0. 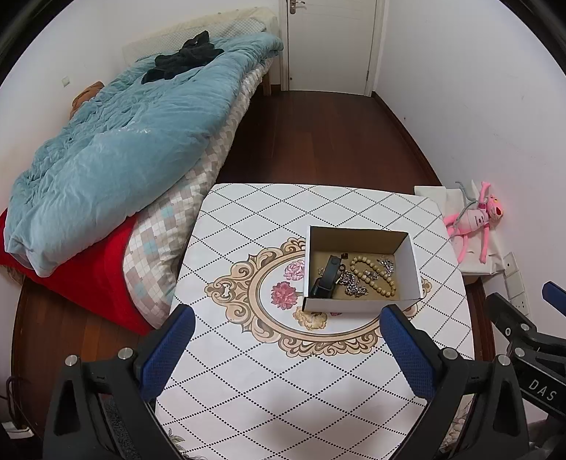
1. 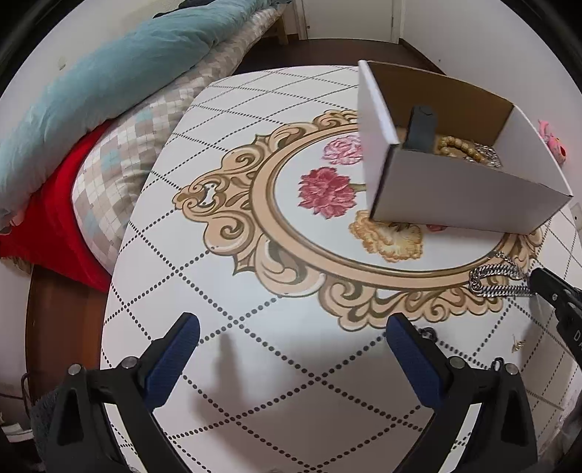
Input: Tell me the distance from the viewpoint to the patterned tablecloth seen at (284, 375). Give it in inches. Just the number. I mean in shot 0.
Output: 11.1
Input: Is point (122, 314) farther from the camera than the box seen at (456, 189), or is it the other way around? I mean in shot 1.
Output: point (122, 314)
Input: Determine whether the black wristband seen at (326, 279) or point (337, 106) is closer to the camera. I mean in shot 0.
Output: black wristband seen at (326, 279)
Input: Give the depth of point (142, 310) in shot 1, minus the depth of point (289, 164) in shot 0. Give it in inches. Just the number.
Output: -43.1
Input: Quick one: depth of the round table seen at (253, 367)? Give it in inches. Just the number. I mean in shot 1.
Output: 4.8
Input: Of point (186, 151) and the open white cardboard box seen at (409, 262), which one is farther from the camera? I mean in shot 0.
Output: point (186, 151)
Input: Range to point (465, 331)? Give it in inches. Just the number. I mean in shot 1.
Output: 4.3
